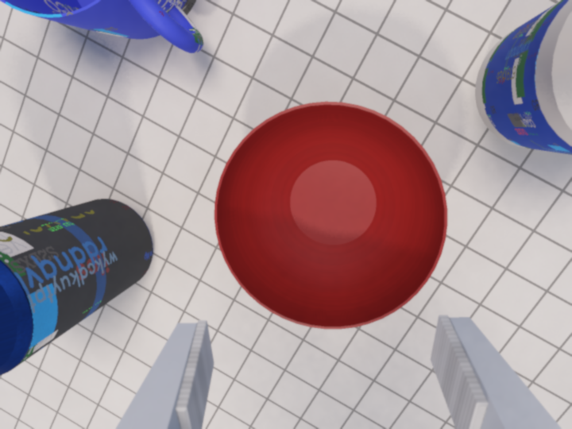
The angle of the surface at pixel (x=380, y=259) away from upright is 44 degrees.
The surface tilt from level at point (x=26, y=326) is 45 degrees.
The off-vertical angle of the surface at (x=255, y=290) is 5 degrees.
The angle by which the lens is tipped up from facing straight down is 15 degrees.
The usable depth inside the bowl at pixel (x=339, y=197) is 2.1 inches.
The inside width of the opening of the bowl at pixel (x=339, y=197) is 4.6 inches.
